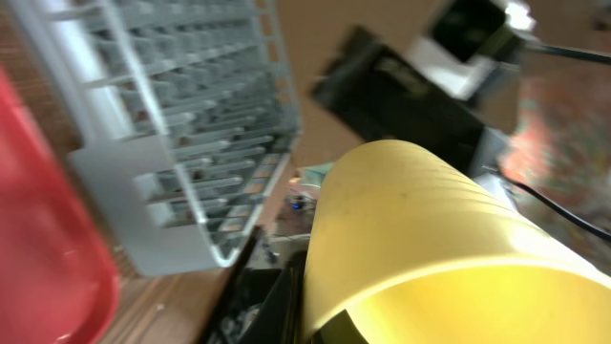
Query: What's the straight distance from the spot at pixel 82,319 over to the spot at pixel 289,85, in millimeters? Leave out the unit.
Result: 562
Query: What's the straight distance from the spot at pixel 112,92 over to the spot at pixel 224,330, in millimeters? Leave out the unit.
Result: 356
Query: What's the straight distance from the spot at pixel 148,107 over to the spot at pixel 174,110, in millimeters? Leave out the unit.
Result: 147
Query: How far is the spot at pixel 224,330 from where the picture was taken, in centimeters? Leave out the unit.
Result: 45.0
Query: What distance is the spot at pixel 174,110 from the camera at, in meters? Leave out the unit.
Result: 0.394
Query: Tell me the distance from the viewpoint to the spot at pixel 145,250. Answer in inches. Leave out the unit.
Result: 13.0
